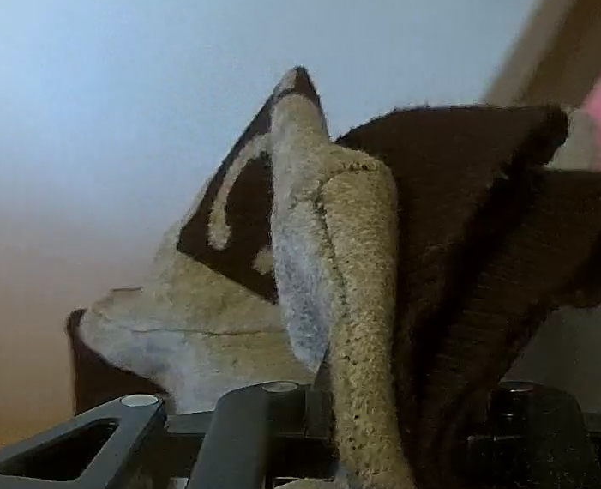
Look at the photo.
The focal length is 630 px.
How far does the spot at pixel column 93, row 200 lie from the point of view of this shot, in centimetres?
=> Around 124.5 cm
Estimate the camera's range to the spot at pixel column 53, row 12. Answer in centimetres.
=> Around 105.1 cm
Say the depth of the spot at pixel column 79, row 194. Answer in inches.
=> Around 48.5 in
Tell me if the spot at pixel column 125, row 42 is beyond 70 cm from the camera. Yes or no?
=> Yes
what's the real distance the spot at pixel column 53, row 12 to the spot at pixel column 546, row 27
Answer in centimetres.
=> Around 106.7 cm
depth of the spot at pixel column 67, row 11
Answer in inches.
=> Around 41.7 in
